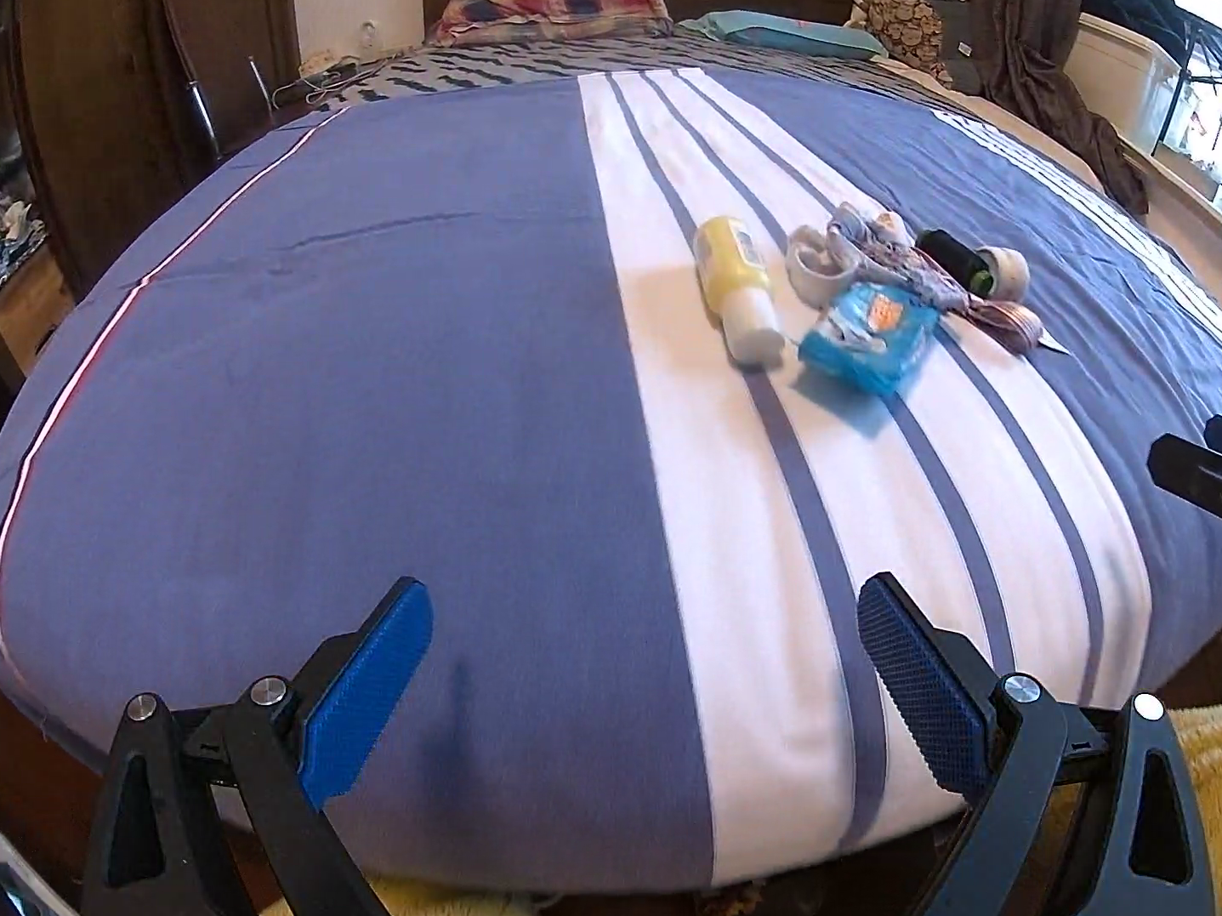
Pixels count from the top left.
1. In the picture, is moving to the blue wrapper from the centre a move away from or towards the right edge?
towards
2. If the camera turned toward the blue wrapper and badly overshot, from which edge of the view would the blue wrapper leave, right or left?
left
